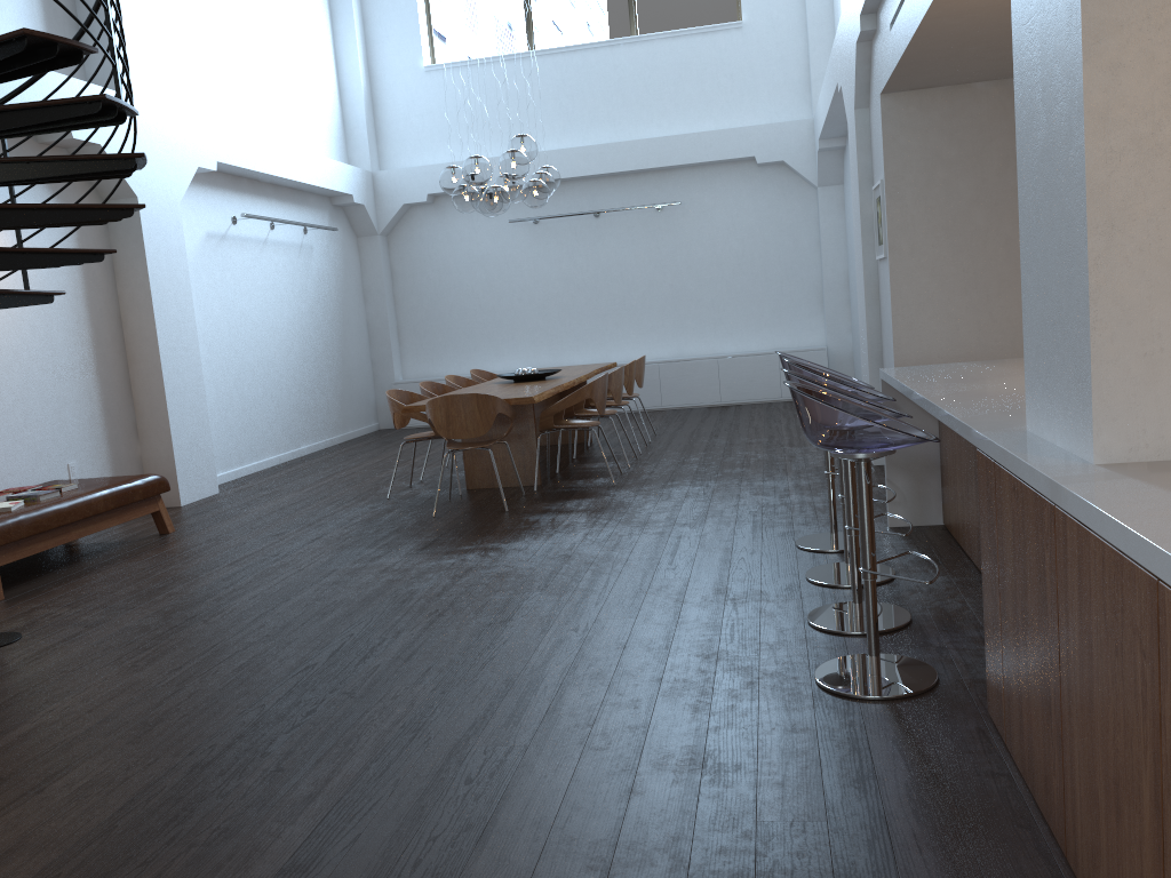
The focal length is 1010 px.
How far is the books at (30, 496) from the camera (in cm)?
636.8
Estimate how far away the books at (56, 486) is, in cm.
663.8
